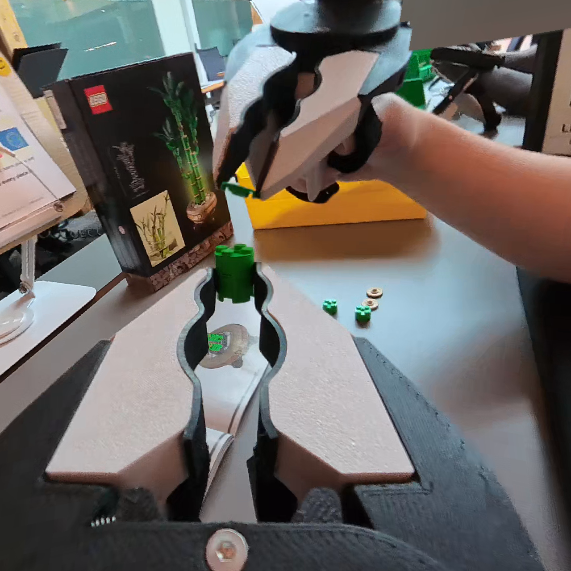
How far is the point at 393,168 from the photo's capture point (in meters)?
0.307

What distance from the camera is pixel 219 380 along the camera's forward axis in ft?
1.100

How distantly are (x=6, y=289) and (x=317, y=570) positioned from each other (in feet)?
8.005

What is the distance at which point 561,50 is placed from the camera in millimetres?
550

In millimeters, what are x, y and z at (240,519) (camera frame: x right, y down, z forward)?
(-32, 157, 231)

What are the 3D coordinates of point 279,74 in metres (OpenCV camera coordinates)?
(-0.005, -0.106, 0.188)

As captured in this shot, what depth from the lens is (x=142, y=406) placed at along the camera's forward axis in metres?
0.072

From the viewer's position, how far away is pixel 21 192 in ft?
1.260

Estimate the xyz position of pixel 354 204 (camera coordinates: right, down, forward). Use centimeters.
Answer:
(9.5, -12.1, 56.6)

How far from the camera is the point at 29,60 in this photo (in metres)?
1.380

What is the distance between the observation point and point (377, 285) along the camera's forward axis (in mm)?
443

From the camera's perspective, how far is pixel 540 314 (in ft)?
1.148

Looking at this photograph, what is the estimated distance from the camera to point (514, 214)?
321 millimetres
